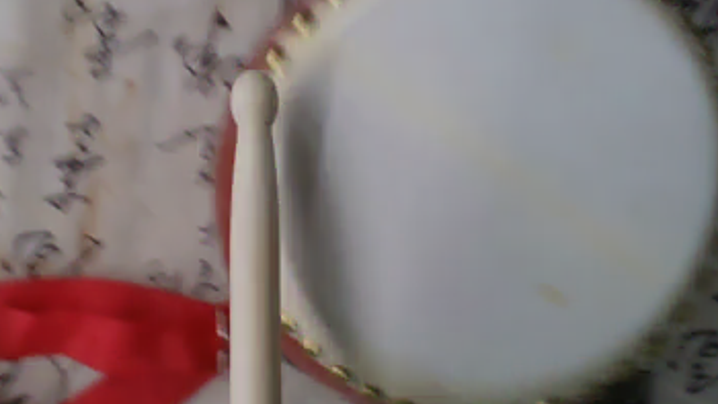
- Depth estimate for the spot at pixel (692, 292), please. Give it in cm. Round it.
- The camera sees the spot at pixel (692, 292) at a depth of 31 centimeters.
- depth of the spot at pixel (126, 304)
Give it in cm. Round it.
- From the viewpoint of this photo, the spot at pixel (126, 304) is 39 centimeters away.
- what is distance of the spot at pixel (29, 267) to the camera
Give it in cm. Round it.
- Looking through the camera, the spot at pixel (29, 267) is about 40 centimeters away.
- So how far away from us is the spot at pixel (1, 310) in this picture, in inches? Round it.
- The spot at pixel (1, 310) sits 15 inches from the camera.
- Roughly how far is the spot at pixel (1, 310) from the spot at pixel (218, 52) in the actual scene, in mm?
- The distance separating the spot at pixel (1, 310) and the spot at pixel (218, 52) is roughly 147 millimeters.
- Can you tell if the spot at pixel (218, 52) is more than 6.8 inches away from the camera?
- yes
